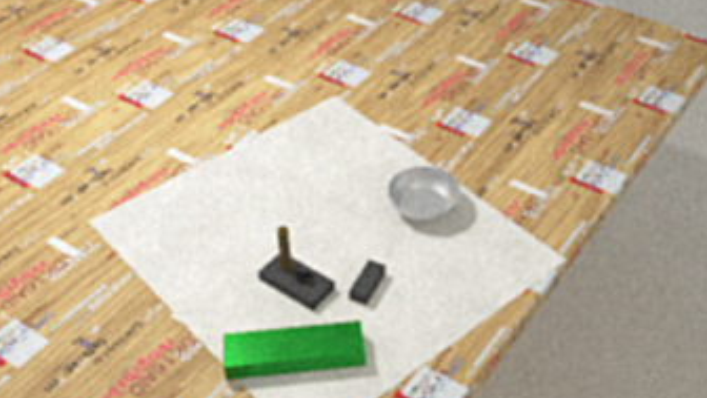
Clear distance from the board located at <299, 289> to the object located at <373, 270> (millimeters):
19
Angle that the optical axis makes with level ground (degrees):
43
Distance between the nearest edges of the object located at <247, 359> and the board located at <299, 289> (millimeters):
35
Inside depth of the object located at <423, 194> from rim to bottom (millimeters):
21
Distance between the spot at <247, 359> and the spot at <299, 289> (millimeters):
107
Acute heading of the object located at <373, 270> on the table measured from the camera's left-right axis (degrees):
64
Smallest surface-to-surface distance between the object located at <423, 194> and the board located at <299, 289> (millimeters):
119
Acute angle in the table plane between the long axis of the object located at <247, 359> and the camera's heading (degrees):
85
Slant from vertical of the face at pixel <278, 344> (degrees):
90
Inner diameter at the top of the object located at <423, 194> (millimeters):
81
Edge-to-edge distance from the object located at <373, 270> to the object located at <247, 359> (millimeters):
36
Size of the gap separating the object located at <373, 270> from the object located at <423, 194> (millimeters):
73
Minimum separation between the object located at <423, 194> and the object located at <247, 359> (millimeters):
157
